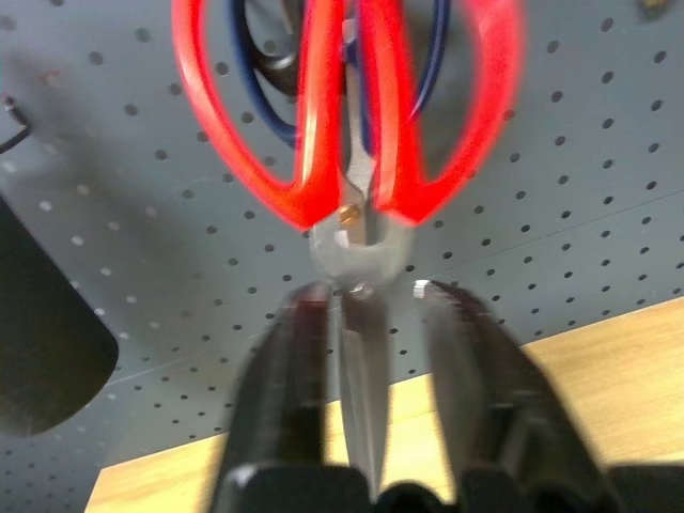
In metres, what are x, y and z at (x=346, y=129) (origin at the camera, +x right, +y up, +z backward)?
(0.002, 0.039, -0.128)

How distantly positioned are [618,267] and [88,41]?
32.2 cm

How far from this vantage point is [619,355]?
28.0cm

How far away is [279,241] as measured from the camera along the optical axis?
24.5 centimetres

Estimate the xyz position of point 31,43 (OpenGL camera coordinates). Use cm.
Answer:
(-13.1, 9.2, -17.6)

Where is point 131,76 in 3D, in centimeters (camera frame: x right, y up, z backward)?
(-9.3, 8.2, -18.7)

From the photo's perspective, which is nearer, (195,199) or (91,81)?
(91,81)

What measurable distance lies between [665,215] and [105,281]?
34.3 centimetres

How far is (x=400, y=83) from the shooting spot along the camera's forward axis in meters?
0.106

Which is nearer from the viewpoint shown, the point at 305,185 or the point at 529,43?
the point at 305,185

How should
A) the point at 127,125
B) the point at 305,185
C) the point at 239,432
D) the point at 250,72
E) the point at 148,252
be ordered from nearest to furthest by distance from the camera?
the point at 239,432 < the point at 305,185 < the point at 250,72 < the point at 127,125 < the point at 148,252

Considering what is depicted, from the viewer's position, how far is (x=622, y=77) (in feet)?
0.658

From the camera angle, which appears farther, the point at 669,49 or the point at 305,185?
the point at 669,49

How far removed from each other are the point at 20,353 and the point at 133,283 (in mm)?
86

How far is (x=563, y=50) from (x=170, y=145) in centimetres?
19.1

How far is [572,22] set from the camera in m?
0.184

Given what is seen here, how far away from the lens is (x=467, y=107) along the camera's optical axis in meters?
0.203

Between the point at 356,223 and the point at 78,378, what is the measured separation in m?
0.166

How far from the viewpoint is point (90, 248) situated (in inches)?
9.46

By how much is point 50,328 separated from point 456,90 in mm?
214

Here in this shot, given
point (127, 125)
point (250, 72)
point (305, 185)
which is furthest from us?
point (127, 125)

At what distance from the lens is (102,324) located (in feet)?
0.705

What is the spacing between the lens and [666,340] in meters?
0.277
